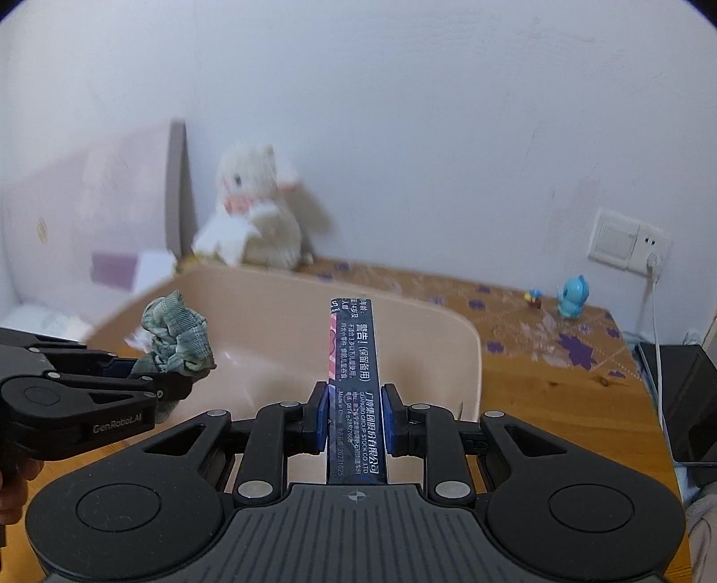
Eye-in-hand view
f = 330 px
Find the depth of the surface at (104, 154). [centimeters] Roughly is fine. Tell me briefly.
58 centimeters, roughly.
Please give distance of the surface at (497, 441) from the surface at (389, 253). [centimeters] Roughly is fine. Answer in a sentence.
That's roughly 54 centimeters.
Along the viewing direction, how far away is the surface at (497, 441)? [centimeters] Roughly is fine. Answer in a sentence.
It's about 7 centimeters away.
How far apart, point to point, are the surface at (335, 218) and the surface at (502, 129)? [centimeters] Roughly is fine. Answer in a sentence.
It comes to 33 centimeters.
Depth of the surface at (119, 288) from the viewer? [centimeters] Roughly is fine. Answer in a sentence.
I'd say 71 centimeters.
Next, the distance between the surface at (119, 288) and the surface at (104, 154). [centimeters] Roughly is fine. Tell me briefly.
Approximately 35 centimeters.
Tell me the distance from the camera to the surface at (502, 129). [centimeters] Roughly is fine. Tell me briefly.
Roughly 42 centimeters from the viewpoint.
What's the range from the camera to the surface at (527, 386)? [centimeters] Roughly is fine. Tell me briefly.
Estimated at 36 centimeters.
